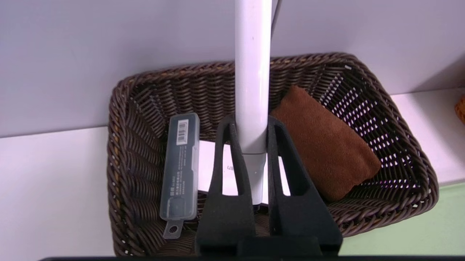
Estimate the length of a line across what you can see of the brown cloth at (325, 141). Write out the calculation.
True span ≈ 13.1 cm
Edges: (289, 89), (355, 185)
Span in pixels = √((355 - 289)² + (185 - 89)²) = 116 px
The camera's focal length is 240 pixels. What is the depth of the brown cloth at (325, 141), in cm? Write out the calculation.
Distance = focal length · true span / span in pixels = 240 · 13.1 / 116 = 27.1 cm
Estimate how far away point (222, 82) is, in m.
0.272
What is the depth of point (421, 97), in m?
0.411
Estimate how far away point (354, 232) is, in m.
0.191
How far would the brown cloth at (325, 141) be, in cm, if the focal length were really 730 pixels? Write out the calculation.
Distance = focal length · true span / span in pixels = 730 · 13.1 / 116 = 82.4 cm
